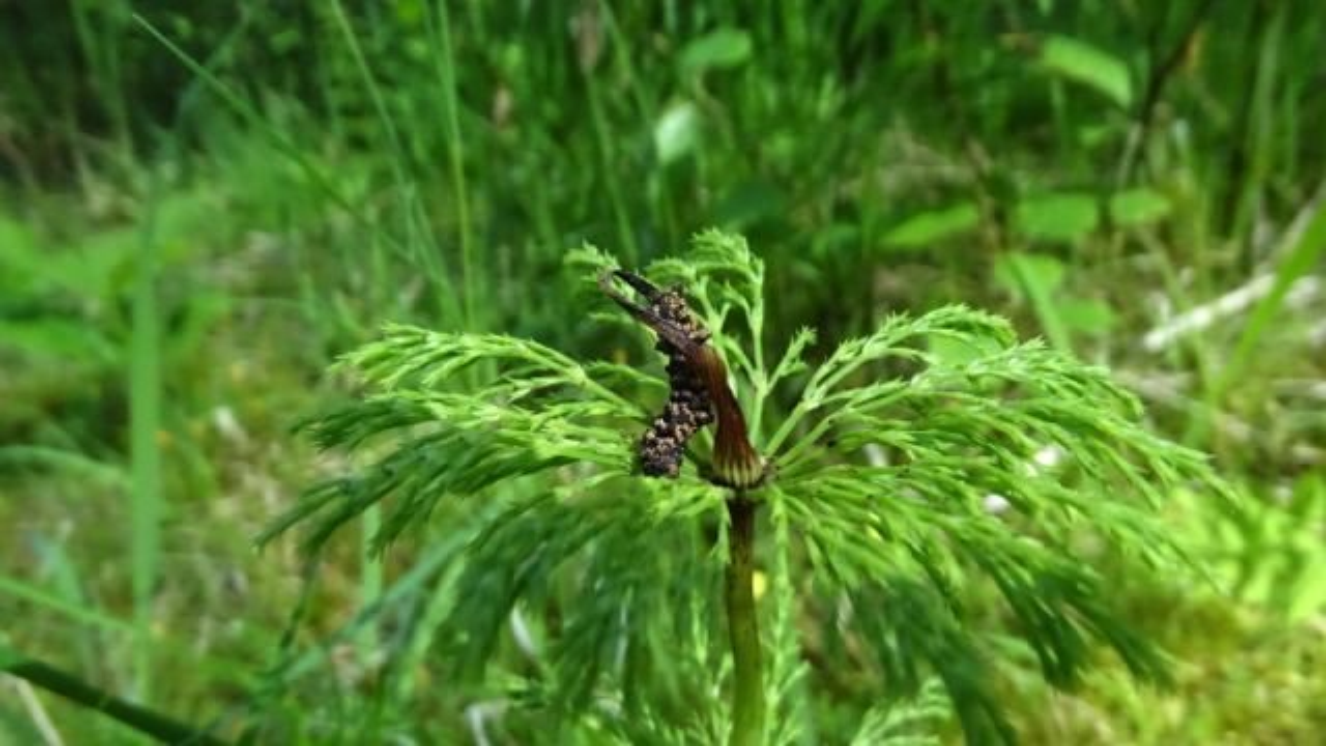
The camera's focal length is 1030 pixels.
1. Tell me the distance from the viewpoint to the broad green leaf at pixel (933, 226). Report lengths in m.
0.402 m
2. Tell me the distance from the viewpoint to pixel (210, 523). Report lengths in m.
0.438 m
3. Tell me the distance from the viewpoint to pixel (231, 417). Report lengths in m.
0.499 m
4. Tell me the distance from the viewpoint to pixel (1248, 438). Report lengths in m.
0.401 m
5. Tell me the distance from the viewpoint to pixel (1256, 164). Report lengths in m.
0.447 m
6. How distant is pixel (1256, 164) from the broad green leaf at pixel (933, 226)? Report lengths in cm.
16.2 cm
